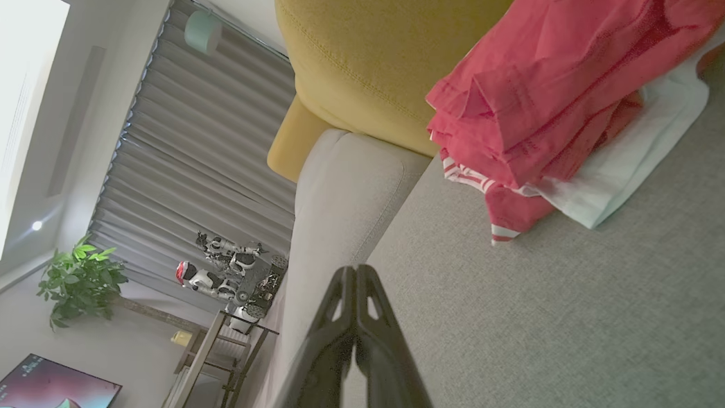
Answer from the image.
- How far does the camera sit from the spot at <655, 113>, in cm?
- 17.9 centimeters
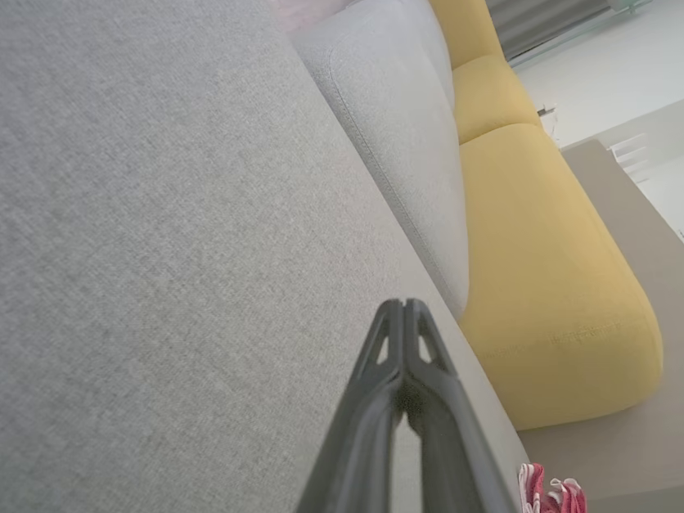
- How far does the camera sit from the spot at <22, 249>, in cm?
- 13.9 centimeters
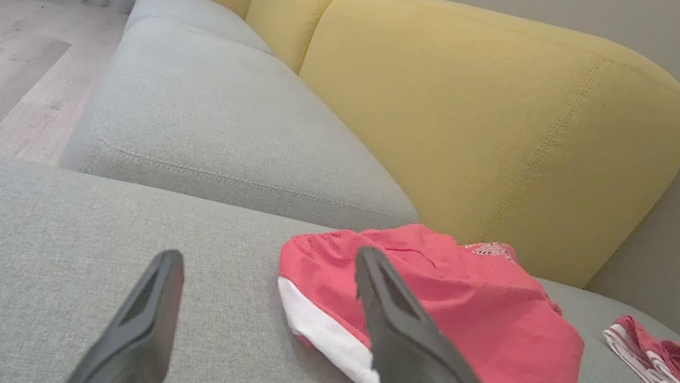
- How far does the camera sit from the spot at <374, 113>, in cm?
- 108.4 centimeters
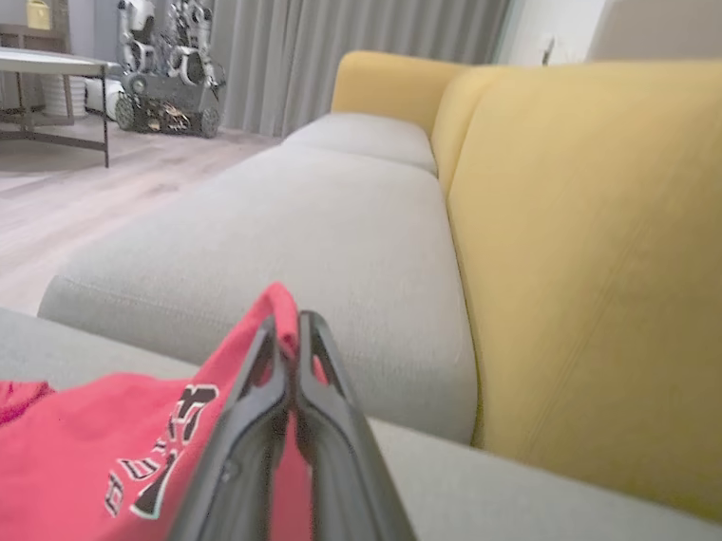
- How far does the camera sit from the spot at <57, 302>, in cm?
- 53.5 centimeters
